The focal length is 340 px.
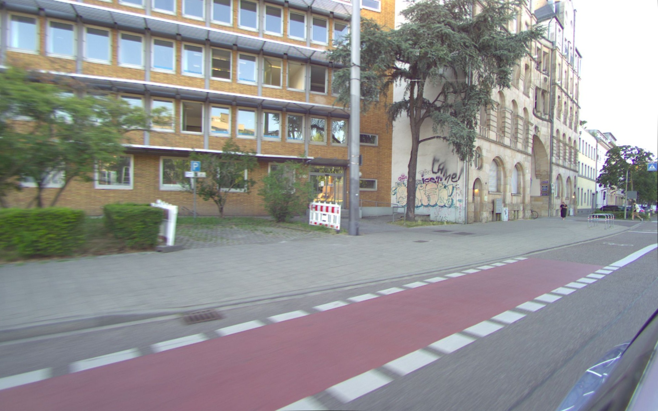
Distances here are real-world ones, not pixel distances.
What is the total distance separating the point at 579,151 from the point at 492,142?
28.9 m

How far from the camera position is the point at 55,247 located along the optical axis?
7085 millimetres

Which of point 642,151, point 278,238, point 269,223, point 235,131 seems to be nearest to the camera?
point 278,238

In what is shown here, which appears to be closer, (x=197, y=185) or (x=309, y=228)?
(x=309, y=228)

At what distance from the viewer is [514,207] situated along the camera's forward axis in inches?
1044

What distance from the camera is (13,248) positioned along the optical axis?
6.73 metres

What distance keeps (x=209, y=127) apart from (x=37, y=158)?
36.2 feet

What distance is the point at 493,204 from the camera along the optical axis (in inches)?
944

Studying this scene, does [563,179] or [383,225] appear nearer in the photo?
[383,225]

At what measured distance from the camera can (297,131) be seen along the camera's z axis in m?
23.3

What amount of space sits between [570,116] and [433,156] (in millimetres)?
27903

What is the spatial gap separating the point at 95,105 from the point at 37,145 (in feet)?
5.63

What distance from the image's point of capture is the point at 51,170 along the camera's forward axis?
8875mm

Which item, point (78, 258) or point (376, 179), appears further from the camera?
point (376, 179)

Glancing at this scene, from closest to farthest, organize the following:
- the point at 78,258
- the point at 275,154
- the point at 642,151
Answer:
the point at 78,258 < the point at 275,154 < the point at 642,151

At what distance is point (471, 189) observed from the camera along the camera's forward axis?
21.1m

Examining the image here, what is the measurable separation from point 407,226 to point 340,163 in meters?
7.22

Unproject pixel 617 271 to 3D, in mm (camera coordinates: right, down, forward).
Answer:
(6425, 1464, 7463)

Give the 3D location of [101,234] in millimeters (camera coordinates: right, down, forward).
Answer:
(-6873, 987, 10475)

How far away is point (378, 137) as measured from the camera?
79.4ft

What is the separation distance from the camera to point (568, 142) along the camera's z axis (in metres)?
39.2

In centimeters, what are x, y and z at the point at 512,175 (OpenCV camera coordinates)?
(1439, -191, 2611)

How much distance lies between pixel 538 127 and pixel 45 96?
37094 millimetres
